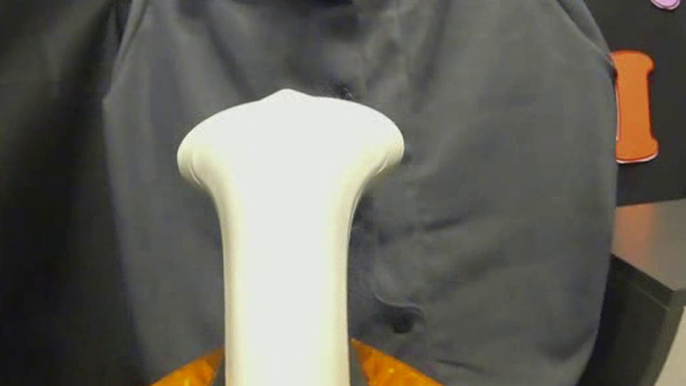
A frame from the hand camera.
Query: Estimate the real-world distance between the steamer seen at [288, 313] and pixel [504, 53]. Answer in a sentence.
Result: The direct distance between the steamer seen at [288, 313] and pixel [504, 53] works out to 0.294 m.
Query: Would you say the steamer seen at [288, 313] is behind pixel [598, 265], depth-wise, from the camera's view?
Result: No
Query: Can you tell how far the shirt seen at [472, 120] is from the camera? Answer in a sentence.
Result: The distance between the lens and the shirt seen at [472, 120] is 0.313 m.
